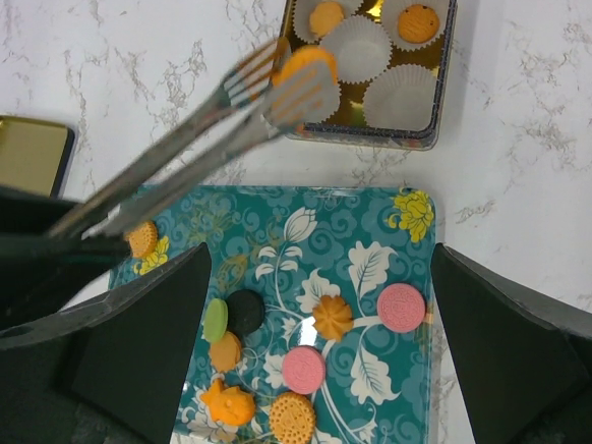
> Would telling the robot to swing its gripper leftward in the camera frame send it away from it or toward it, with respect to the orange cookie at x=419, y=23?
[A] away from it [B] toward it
A
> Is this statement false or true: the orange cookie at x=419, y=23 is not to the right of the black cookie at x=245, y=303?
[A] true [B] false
B
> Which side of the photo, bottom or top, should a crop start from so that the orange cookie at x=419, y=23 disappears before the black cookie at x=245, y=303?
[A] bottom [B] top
B
